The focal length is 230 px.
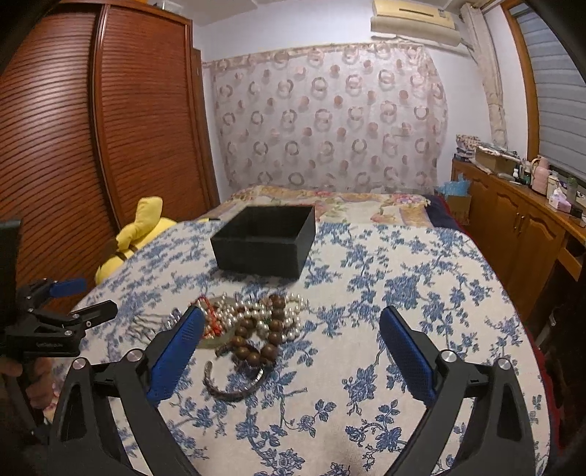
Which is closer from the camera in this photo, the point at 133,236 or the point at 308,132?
the point at 133,236

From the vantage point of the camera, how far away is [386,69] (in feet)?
4.712

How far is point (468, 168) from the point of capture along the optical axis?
54.95 inches

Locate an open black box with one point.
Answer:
(264, 242)

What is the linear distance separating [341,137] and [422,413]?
7.058 feet

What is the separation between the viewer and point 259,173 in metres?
2.258

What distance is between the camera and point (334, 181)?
2123 millimetres

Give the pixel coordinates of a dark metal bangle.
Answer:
(234, 385)

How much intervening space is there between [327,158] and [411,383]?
85.78 inches

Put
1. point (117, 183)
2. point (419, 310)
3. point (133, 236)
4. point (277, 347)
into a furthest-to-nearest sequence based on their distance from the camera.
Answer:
point (117, 183), point (133, 236), point (419, 310), point (277, 347)

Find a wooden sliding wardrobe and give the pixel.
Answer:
(92, 147)

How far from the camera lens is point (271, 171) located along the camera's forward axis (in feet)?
7.274

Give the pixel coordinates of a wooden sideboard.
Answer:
(520, 227)

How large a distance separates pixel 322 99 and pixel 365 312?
2.101 m

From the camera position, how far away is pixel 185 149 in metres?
1.166

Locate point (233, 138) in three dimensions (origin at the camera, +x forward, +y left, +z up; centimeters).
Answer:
(212.0, 60.9, 113.5)

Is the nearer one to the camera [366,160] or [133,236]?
[133,236]

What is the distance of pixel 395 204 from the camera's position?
123.8cm

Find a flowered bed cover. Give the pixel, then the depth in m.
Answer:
(330, 201), 1.352 m

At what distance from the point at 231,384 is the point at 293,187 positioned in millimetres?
2200

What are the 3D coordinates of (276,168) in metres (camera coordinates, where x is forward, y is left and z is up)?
(2.193, 0.155, 0.793)

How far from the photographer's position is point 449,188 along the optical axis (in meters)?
1.469

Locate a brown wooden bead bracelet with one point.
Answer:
(269, 335)
